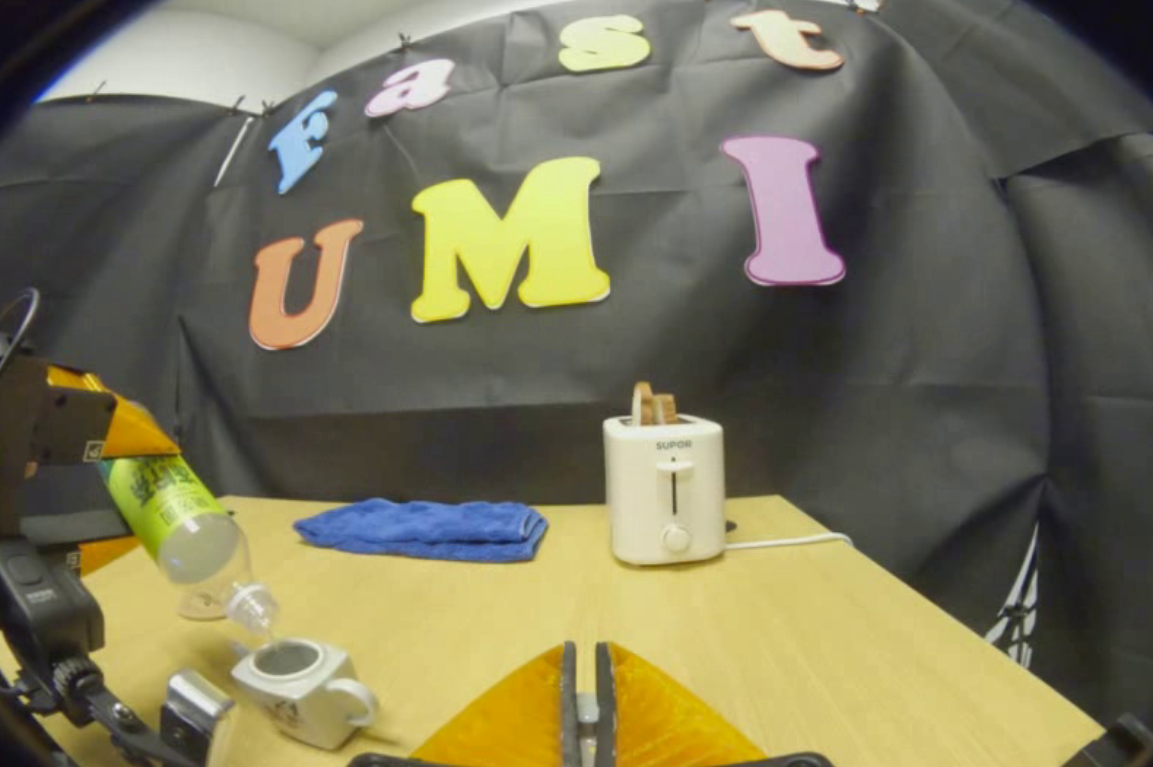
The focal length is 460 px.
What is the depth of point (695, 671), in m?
0.279
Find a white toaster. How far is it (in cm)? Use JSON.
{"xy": [661, 455], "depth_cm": 47.1}
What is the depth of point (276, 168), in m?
0.795
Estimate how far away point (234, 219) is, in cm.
79.8
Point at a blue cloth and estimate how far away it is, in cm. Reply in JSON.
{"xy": [479, 531], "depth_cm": 55.7}
